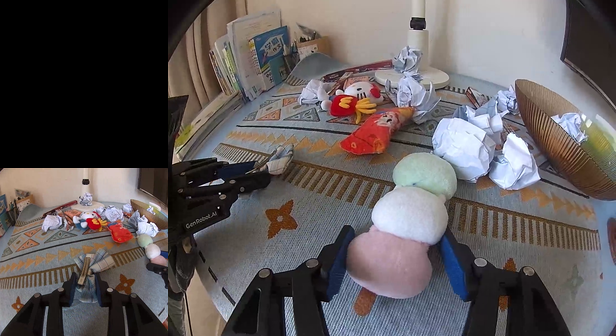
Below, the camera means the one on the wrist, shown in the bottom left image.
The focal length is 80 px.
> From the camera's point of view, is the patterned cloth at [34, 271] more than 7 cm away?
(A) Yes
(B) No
(A)
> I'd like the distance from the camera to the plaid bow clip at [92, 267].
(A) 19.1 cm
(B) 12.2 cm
(B)
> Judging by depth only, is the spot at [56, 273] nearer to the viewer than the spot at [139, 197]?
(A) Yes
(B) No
(A)
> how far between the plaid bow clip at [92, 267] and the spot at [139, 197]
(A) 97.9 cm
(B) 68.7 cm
(B)
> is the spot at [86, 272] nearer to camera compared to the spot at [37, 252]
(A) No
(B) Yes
(B)
